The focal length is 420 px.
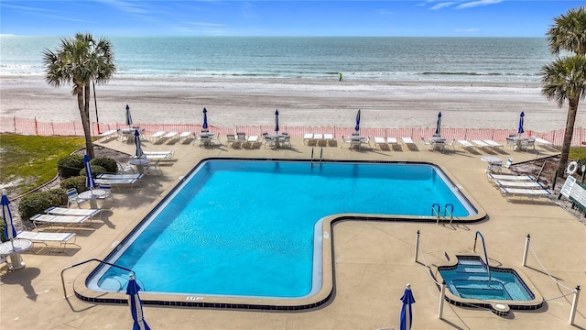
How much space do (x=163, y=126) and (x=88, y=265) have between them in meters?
20.2

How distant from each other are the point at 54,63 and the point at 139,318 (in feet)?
50.4

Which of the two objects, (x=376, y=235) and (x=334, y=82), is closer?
(x=376, y=235)

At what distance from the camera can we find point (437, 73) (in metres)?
77.8

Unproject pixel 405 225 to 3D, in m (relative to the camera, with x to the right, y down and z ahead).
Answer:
(3.90, 2.12, 14.51)

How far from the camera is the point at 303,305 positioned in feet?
33.0

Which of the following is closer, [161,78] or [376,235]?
[376,235]

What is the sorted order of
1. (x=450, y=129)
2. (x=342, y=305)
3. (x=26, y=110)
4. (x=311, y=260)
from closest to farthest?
1. (x=342, y=305)
2. (x=311, y=260)
3. (x=450, y=129)
4. (x=26, y=110)

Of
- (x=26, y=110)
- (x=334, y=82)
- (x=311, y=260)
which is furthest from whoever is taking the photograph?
(x=334, y=82)

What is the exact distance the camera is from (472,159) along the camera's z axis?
22266 millimetres

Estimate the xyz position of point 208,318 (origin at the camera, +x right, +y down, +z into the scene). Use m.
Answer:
(-1.98, 3.58, 9.74)

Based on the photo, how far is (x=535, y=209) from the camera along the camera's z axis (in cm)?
1606

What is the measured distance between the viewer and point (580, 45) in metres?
19.2

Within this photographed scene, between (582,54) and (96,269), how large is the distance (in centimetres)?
2188

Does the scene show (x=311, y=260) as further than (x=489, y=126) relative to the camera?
No

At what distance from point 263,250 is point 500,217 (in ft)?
28.7

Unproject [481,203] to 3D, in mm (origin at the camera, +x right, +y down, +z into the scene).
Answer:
(7420, 1535, 16453)

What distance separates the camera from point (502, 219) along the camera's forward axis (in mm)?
15070

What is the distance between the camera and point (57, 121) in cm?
3356

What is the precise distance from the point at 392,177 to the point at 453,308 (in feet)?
36.5

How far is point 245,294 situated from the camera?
11188 millimetres

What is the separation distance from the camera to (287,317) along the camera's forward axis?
32.1 feet

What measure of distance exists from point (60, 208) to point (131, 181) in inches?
129
